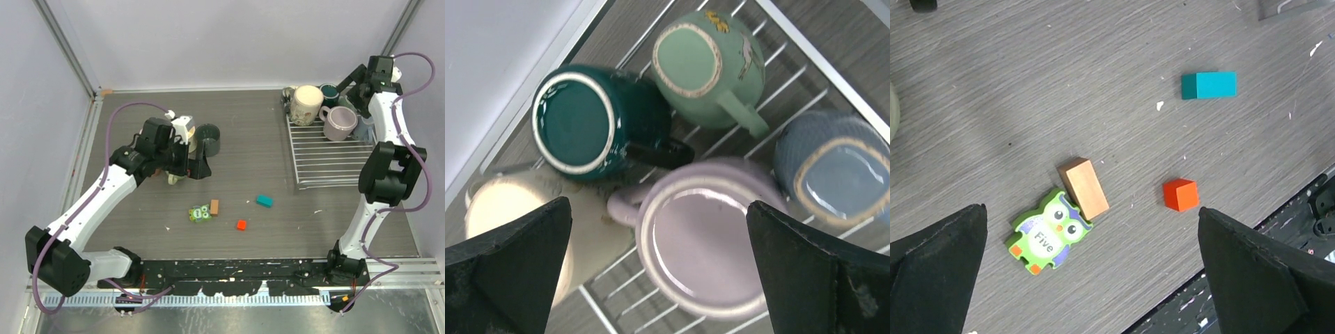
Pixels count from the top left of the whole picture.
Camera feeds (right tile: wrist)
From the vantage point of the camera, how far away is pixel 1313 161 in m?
0.47

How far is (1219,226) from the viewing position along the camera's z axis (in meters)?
0.12

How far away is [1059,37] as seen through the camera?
12.39 inches

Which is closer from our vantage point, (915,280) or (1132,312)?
(915,280)

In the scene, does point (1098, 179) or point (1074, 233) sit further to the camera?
point (1098, 179)

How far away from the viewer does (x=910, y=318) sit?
0.09 meters

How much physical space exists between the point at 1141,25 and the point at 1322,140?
0.29 meters

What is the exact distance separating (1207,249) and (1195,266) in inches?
11.43

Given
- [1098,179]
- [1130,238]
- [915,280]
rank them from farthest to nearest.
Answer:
[1130,238] → [1098,179] → [915,280]

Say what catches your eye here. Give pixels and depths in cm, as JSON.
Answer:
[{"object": "red cube", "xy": [1180, 194], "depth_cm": 36.0}, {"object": "tan block", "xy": [1083, 188], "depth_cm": 31.5}, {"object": "green owl", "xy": [1047, 232], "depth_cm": 31.2}, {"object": "teal block", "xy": [1209, 84], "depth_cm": 35.8}]

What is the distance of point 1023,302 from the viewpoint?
1.081 ft

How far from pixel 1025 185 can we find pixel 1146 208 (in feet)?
0.42

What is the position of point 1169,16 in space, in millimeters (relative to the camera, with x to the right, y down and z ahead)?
(56, -149, 358)

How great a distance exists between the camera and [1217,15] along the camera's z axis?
1.254ft

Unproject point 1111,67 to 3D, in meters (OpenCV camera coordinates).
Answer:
(-0.001, -0.094, 0.339)

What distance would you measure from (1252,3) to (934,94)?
0.34m

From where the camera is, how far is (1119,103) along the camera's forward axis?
0.35 m

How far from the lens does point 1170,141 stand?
0.38m
